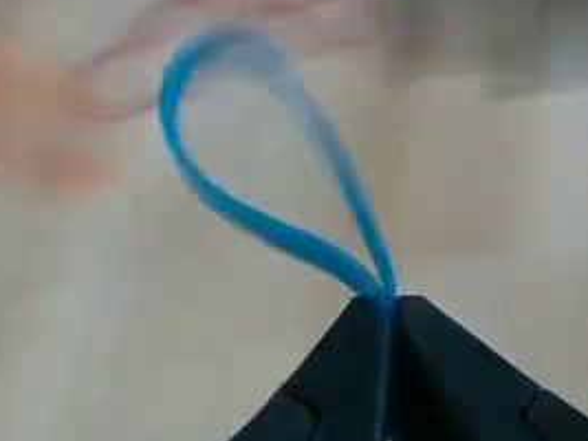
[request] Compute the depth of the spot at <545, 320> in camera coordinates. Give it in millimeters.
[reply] 290
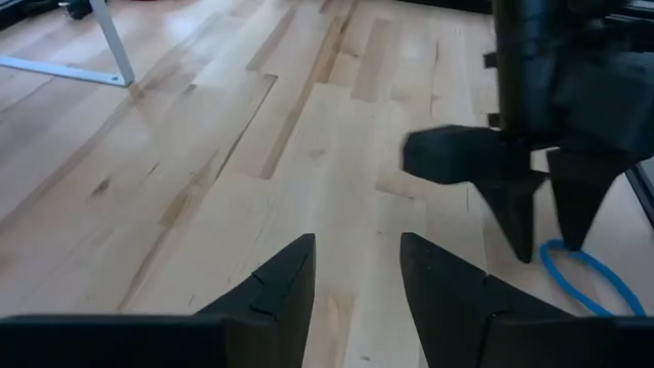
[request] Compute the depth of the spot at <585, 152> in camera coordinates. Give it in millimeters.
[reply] 213
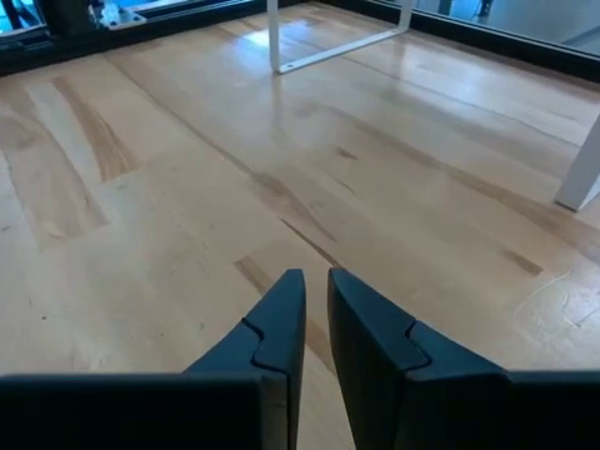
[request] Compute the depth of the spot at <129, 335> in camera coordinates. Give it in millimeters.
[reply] 197
